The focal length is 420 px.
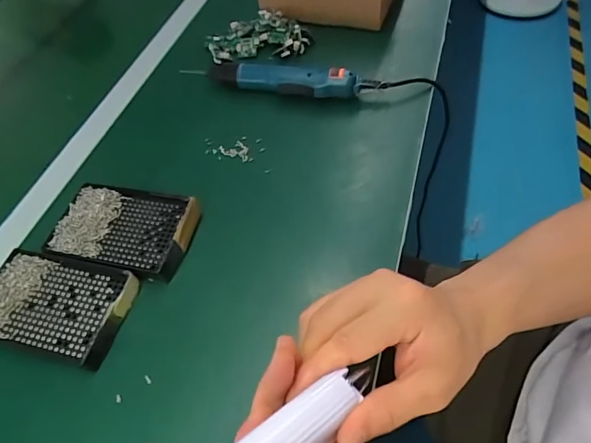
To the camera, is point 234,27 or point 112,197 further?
point 234,27

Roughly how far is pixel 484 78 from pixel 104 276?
1.650m

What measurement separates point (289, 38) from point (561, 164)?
1.670 meters

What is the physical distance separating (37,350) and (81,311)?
4.5 cm

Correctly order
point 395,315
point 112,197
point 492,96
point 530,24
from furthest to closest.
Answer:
point 530,24
point 492,96
point 112,197
point 395,315

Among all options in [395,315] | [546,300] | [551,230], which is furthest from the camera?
[551,230]

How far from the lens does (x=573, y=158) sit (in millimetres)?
1780

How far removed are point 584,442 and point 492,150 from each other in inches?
61.56

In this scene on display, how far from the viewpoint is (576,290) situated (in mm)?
326

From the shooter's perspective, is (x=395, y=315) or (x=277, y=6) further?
(x=277, y=6)

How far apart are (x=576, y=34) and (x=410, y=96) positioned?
1678mm

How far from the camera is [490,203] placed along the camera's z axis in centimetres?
172.0

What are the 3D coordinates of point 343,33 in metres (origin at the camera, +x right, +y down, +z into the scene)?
(0.072, -0.281, 0.610)

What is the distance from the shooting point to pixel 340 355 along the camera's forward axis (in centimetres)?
25.0

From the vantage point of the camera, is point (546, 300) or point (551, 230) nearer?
point (546, 300)

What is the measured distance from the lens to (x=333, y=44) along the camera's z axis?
0.608 metres

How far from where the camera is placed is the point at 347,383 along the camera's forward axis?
0.245 metres

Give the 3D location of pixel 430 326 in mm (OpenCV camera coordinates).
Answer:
(80, 62, 249)

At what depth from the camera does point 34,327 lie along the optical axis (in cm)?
38.7

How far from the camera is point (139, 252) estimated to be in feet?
1.371

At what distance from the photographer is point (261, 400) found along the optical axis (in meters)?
0.238

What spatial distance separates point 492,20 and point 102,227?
6.604ft

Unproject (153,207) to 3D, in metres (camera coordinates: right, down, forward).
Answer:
(-0.152, -0.016, 0.445)
